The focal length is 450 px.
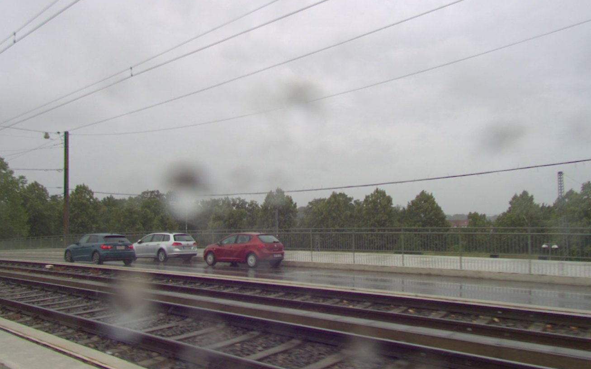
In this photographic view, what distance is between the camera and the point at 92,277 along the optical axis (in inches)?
523

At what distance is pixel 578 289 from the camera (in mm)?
13290

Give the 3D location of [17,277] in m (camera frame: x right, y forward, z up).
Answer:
(-7.84, 12.00, -2.55)

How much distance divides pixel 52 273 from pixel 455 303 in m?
15.6

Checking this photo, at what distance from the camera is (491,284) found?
574 inches

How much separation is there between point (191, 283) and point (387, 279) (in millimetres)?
8108

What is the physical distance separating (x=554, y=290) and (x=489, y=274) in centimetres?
180

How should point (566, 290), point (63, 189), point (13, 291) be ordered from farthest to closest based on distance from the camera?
1. point (63, 189)
2. point (566, 290)
3. point (13, 291)

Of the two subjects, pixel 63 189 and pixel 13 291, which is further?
pixel 63 189

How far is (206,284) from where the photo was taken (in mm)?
10890

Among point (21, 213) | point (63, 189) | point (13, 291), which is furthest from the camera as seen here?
point (21, 213)

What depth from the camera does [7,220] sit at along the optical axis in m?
61.9

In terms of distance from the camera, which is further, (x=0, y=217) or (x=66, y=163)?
(x=0, y=217)

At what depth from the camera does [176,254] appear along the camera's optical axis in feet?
69.8

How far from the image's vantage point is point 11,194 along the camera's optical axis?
64719 millimetres

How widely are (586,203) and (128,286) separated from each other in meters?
78.4

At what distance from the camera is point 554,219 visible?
75470mm

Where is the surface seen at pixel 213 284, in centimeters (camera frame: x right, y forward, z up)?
(-203, 1087, -240)

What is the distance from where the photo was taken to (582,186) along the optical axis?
74520mm

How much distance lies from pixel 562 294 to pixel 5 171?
74512 mm

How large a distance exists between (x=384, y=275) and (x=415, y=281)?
3.80ft

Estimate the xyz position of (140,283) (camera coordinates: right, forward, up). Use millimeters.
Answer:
(-4213, 11792, -2603)

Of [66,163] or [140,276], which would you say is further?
[66,163]
